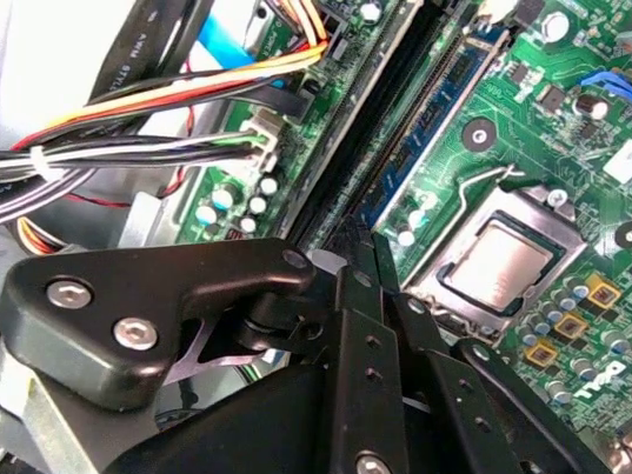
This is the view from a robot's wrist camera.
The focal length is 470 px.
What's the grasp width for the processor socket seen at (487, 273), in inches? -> 2.2
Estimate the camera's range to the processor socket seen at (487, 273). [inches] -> 7.3
